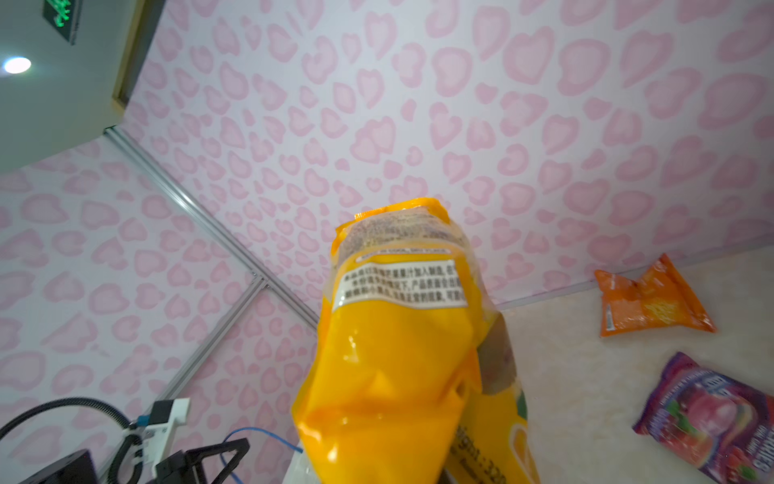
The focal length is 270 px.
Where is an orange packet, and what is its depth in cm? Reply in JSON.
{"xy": [657, 301], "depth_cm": 44.7}
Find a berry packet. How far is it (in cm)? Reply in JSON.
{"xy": [705, 416], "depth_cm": 34.0}
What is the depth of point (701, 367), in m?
0.392
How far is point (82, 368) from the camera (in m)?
0.582
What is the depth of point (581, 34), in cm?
39.6
